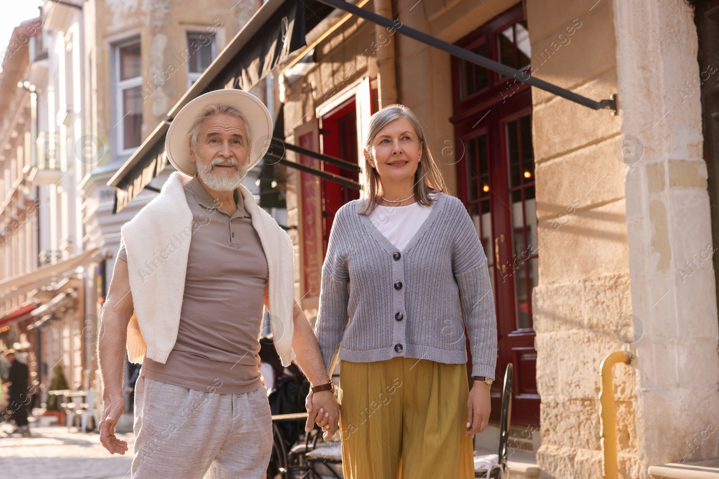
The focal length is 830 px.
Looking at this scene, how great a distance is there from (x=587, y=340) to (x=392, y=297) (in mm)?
2512

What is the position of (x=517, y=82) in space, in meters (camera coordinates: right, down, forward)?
(1.24, -1.22, 6.52)

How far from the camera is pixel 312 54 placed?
392 inches

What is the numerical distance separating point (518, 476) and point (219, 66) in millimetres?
3666

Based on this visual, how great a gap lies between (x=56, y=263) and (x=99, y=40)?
4997 mm

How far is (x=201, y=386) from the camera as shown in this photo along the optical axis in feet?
9.27

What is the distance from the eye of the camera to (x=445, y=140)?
7520mm

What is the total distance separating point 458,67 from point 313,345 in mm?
4802

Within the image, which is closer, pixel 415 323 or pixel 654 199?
pixel 415 323

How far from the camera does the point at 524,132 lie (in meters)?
6.57

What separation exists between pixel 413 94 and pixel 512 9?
1.40 m

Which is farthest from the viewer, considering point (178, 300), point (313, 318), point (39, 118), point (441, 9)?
point (39, 118)

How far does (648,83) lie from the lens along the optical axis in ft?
15.8

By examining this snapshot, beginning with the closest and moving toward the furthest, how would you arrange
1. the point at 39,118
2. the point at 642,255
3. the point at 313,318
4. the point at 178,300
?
1. the point at 178,300
2. the point at 642,255
3. the point at 313,318
4. the point at 39,118

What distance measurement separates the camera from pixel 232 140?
319cm

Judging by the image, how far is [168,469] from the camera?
9.10 feet

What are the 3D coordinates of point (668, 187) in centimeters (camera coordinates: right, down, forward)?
(174, -29, 469)

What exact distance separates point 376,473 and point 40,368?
3193 centimetres

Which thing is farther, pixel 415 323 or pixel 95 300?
pixel 95 300

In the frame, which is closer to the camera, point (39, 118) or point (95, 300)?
point (95, 300)

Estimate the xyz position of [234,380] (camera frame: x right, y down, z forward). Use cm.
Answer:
(-43, 49, 289)

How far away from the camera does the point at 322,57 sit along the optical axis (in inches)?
383

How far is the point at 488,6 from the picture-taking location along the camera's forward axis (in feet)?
22.1
